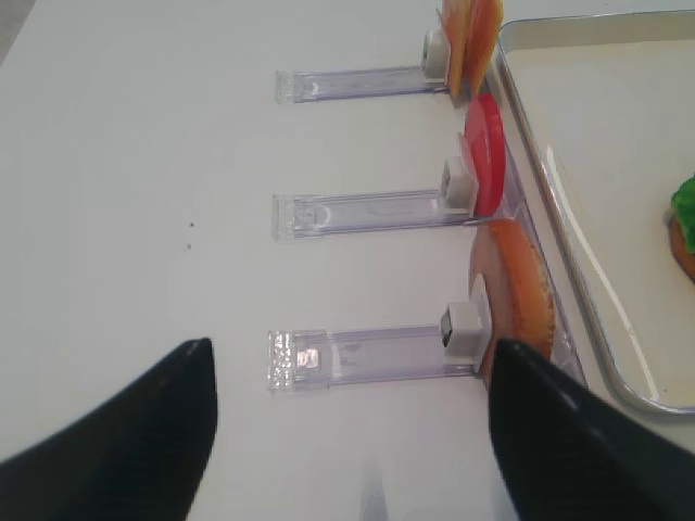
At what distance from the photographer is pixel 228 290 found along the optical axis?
36.8 cm

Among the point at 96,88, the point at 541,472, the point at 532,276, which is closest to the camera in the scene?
the point at 541,472

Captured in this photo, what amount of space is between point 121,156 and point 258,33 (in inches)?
7.78

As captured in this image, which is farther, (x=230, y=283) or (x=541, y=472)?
(x=230, y=283)

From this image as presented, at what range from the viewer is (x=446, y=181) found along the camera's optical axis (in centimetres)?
38.6

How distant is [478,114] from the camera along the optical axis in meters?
0.36

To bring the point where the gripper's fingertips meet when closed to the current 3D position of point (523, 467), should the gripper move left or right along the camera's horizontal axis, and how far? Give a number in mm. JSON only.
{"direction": "right", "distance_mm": 32}

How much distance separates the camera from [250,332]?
13.73 inches

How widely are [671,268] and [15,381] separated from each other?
433 millimetres

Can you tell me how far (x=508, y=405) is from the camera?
0.352 ft

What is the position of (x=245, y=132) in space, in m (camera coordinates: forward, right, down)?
(0.460, -0.089, -0.089)

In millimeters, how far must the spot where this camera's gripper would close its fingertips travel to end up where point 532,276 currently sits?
158

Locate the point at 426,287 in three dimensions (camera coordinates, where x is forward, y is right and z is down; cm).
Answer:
(36.2, 5.3, 3.5)

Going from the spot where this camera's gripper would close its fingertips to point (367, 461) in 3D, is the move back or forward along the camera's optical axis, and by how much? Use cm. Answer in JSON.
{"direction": "forward", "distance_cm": 17.8}

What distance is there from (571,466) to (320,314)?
27.8 centimetres

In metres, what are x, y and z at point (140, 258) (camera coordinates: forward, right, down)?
(0.388, -0.151, 0.017)

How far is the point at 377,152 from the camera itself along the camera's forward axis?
1.440ft

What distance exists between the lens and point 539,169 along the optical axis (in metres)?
0.41

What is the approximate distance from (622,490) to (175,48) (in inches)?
22.13

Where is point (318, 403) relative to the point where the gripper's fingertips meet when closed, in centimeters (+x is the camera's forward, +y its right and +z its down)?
(19.8, -1.9, 7.2)

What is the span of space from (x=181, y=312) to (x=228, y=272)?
0.04 metres

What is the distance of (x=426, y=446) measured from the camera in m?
0.30

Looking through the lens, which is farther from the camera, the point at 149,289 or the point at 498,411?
the point at 149,289

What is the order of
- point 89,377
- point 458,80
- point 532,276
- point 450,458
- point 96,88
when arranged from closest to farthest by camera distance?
point 532,276
point 450,458
point 89,377
point 458,80
point 96,88

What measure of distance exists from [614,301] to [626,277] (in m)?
0.02

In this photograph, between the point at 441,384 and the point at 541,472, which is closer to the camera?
the point at 541,472

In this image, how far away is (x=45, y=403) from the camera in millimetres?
328
